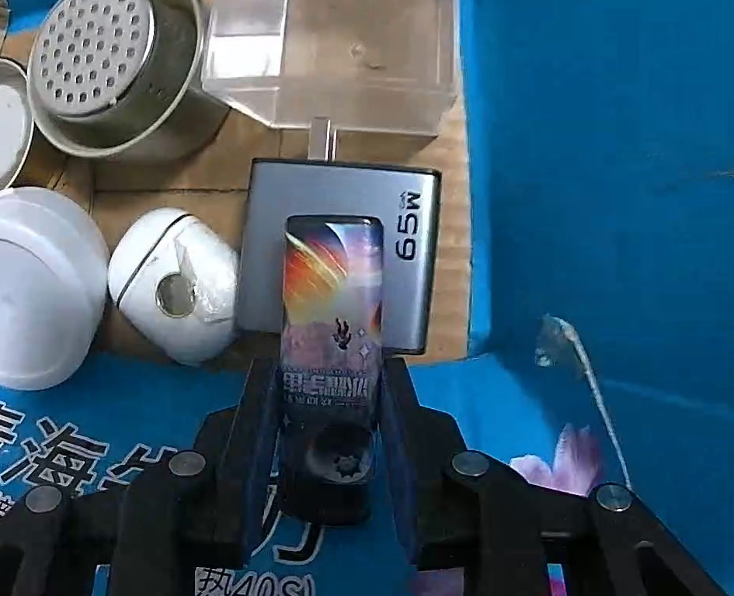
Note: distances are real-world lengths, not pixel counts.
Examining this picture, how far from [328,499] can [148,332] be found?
8.3 cm

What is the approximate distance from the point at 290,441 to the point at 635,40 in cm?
13.5

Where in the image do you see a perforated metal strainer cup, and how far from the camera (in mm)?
[113, 65], 110 mm

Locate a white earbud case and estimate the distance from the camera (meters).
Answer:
(175,294), 0.150 meters

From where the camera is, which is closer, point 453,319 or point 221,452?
point 221,452

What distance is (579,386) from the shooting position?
125 millimetres

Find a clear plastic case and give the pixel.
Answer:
(339, 11)

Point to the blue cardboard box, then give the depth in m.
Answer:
(603, 112), 0.110 m

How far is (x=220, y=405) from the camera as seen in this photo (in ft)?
0.516

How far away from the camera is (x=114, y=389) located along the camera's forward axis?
6.21 inches

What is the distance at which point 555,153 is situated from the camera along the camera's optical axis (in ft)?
0.425

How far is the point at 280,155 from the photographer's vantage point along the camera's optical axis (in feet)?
0.536

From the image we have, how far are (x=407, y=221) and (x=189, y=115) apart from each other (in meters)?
0.075

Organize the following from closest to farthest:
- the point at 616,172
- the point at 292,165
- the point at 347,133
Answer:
the point at 616,172 → the point at 292,165 → the point at 347,133

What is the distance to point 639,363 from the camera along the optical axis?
10.6cm

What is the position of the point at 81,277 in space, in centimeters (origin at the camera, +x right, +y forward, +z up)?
(-8.8, 13.0, 0.5)

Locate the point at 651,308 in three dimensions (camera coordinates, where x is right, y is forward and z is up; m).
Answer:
(0.070, 0.103, -0.004)

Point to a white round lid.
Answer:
[16,286]

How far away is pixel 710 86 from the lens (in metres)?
0.079

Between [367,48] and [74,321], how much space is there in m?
0.138

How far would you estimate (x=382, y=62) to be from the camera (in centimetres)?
15.6
